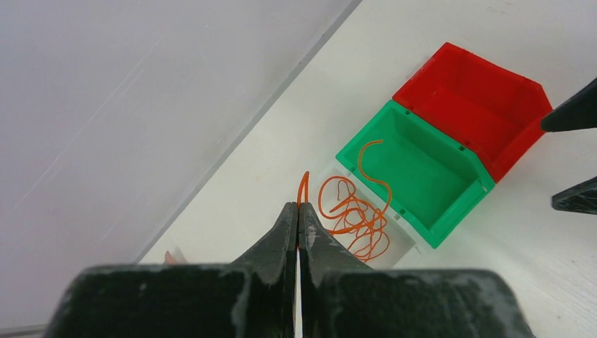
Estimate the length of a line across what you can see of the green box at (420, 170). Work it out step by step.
Actual size ≈ 18.1 cm
Edge pixels: (368, 122), (467, 213)
Size in pixels = √((467 − 368)² + (213 − 122)²) = 134 px
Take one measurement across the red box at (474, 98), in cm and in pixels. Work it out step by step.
Actual size ≈ 17.9 cm
Edge pixels: (428, 61), (531, 144)
Size in pixels = √((531 − 428)² + (144 − 61)²) = 132 px
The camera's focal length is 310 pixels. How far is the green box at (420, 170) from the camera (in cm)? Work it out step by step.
Distance = focal length × actual size / size in pixels = 310 × 18.1 / 134 = 41.9 cm
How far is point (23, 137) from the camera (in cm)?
37.5
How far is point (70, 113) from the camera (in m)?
0.40
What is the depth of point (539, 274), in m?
0.38
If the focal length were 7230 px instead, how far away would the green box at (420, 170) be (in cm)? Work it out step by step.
Distance = focal length × actual size / size in pixels = 7230 × 18.1 / 134 = 976.6 cm
